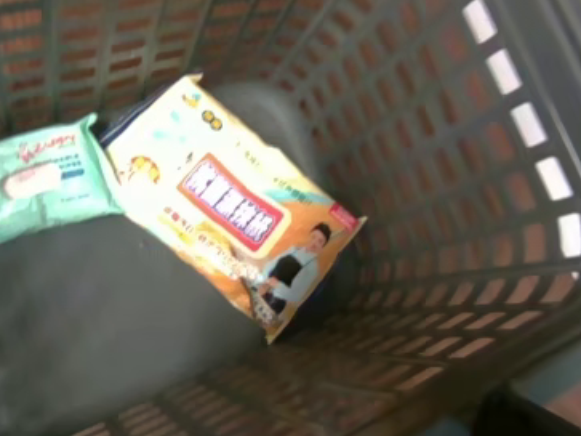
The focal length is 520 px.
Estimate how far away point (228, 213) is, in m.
0.42
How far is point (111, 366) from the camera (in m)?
0.40
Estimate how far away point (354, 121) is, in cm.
43.2
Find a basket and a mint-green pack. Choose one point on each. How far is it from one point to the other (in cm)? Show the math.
Basket: pixel (404, 55), depth ≈ 36.7 cm
Mint-green pack: pixel (26, 183), depth ≈ 38.0 cm
Difference in the image plane ≈ 28.7 cm
Depth difference = 38.0 − 36.7 = 1.3 cm
Straight-line distance = √(difference in the image plane² + depth difference²) = √(28.7² + 1.3²) = 28.7 cm
